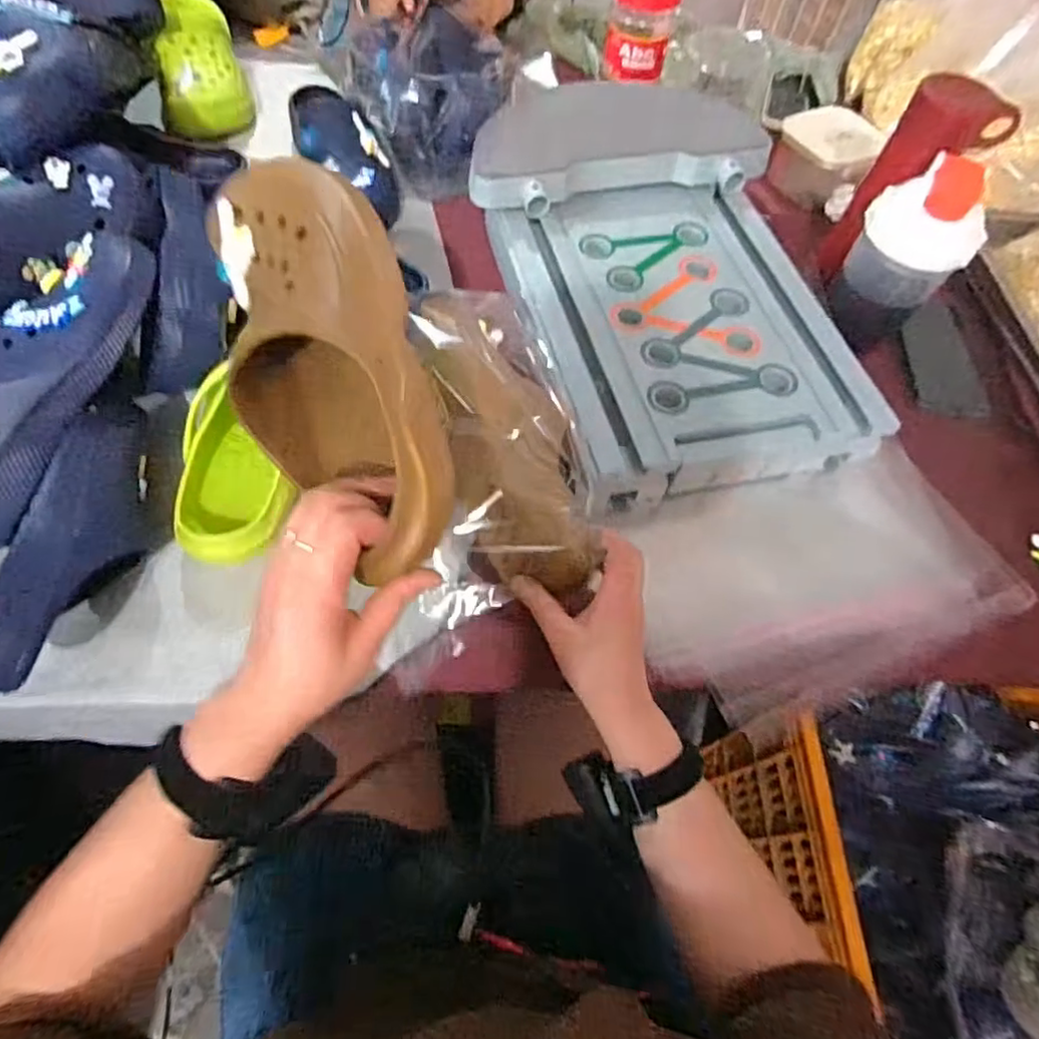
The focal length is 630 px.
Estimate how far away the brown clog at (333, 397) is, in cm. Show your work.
Endpoints: (258, 161), (392, 582)
Actual size ≈ 26.4 cm
Apparent size = √((392 − 258)² + (582 − 161)²) = 442 px
Distance = focal length × actual size / apparent size = 630 × 26.4 / 442 = 37.6 cm
